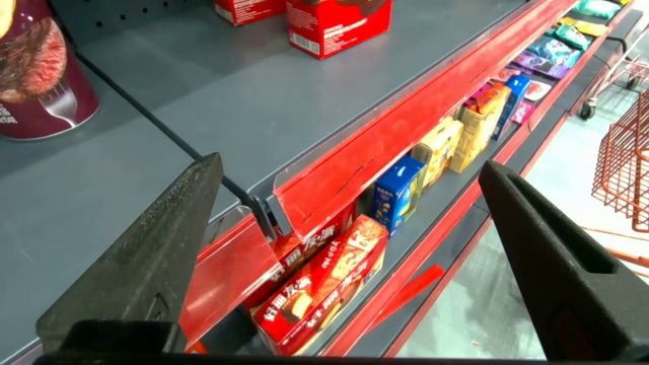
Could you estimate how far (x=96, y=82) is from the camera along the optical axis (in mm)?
281

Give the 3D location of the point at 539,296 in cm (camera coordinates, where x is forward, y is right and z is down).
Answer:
(8.9, 5.8, 2.9)

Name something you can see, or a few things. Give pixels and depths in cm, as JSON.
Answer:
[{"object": "dark red can", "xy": [41, 70], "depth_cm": 21.1}, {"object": "grey shelf", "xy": [204, 132], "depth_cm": 22.2}]

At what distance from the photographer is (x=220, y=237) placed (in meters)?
0.179

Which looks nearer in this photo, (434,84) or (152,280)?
(152,280)

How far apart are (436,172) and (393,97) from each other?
0.507m

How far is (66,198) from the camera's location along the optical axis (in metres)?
0.199

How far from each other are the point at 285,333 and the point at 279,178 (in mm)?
306

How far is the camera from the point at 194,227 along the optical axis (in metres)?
0.102

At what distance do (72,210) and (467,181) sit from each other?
744 mm

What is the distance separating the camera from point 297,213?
0.202 meters

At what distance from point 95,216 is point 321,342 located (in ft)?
1.391

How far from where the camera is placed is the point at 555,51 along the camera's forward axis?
3.574ft

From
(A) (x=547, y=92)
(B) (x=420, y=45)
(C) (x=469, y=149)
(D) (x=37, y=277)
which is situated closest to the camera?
(D) (x=37, y=277)

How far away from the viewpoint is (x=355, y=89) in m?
0.251

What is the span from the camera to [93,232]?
178 millimetres

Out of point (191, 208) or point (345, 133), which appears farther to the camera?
point (345, 133)

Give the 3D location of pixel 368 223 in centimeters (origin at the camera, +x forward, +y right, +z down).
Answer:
(54.3, 7.5, 5.8)
